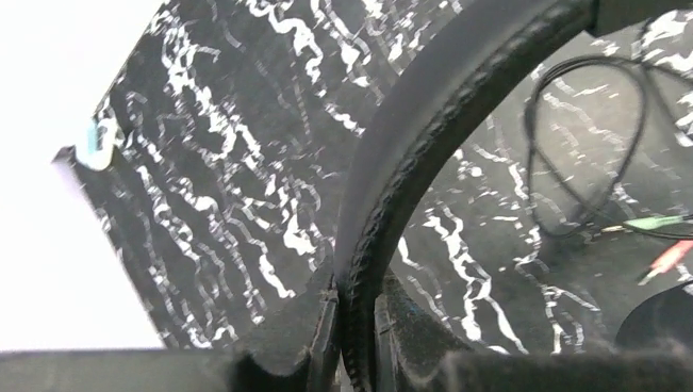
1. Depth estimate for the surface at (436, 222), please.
15.6 in
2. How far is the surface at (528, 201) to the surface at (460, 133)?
11.5 in
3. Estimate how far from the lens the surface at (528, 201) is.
14.0 in
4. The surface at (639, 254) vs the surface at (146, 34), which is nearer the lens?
The surface at (639, 254)
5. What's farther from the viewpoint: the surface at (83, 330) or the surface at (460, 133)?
The surface at (83, 330)
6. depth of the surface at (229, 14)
20.5 in
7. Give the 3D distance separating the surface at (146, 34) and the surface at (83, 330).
14.8 in
